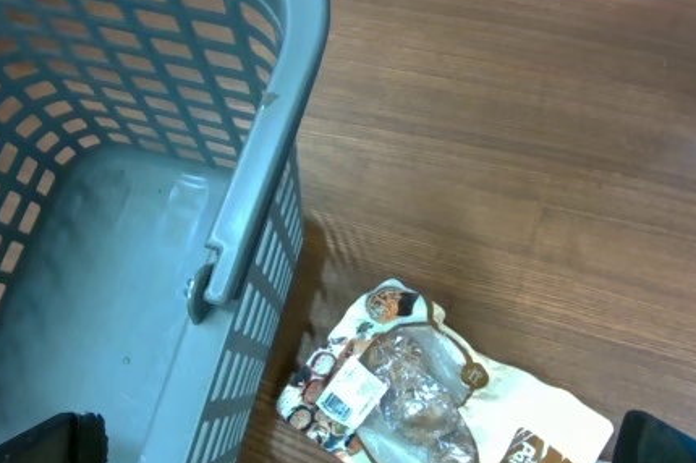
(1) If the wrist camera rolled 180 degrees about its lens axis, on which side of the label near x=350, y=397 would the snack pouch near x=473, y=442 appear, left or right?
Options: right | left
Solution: left
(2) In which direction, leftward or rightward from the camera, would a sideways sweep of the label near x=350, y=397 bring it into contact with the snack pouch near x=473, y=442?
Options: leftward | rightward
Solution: rightward
